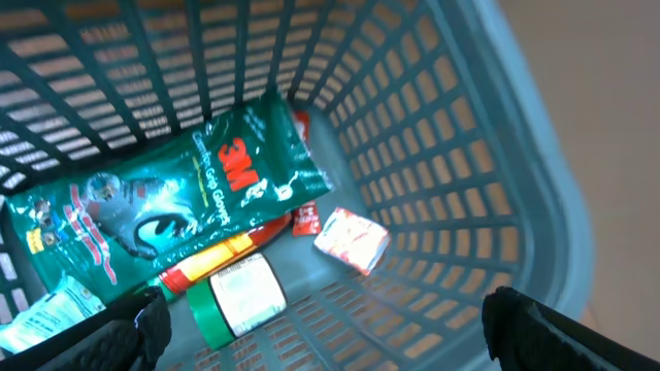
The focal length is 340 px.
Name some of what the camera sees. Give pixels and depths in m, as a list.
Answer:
- white label [236,299]: 0.321 m
- small red-and-white packet [351,239]: 0.384 m

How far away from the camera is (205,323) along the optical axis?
0.312m

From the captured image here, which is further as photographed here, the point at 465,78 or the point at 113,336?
the point at 465,78

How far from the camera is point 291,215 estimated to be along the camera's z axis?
0.391 meters

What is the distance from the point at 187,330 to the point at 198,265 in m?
0.085

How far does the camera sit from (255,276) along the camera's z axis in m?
0.331

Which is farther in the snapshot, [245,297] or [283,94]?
[283,94]

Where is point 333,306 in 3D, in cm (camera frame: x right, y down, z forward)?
(0.3, 11.6, 32.5)

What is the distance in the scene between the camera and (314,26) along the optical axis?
0.292 m

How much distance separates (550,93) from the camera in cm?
51.1

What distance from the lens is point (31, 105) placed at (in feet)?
0.782

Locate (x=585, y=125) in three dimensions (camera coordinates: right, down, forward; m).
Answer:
(0.371, -0.090, 0.483)

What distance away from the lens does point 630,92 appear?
1.383 ft

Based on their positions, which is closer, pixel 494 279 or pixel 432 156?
pixel 494 279

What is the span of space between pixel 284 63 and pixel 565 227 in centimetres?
27.5

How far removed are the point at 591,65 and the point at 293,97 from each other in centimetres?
40.5

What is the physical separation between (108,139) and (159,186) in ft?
0.210

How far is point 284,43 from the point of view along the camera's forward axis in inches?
11.82
